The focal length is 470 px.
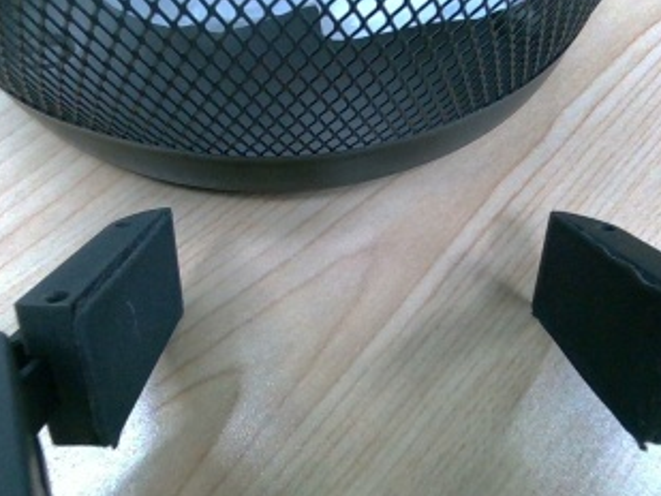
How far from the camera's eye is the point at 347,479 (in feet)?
0.323

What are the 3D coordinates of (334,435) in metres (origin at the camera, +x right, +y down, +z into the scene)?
(0.001, 0.041, 0.102)

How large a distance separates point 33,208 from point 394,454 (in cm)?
11.3

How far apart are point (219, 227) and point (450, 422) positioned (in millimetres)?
74

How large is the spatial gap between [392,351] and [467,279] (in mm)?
27

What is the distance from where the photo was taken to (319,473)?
99 millimetres

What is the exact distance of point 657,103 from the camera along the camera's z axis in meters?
0.140

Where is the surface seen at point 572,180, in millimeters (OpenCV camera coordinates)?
(67, -19, 129)

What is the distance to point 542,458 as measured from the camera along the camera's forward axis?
101 mm

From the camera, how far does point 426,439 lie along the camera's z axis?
10.2 cm

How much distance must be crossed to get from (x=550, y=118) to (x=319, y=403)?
0.346ft

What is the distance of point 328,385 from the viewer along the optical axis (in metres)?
0.107

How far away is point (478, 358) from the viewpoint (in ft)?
0.360

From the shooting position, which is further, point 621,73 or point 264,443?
point 621,73

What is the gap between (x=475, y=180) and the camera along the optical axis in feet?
0.423

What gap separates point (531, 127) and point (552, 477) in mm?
93

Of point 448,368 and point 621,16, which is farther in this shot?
point 621,16

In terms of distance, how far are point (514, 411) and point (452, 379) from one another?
0.015 metres

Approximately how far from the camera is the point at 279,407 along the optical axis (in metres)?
0.104

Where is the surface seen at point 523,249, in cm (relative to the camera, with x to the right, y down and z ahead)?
(5.0, 0.0, 12.1)

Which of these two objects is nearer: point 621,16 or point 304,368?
point 304,368
